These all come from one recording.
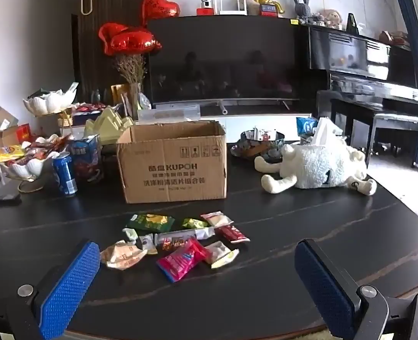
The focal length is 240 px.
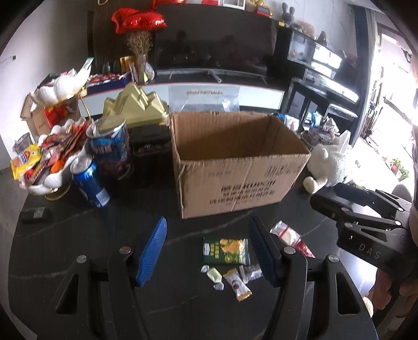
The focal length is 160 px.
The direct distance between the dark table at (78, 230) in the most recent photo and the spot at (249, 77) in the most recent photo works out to 182.1 centimetres.
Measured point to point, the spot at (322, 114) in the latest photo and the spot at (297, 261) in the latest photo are 187.3 centimetres apart.
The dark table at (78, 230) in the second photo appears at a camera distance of 25.3 centimetres.
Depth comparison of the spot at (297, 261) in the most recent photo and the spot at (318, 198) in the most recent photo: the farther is the spot at (318, 198) in the most recent photo.
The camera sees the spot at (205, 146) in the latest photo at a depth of 36.3 centimetres.
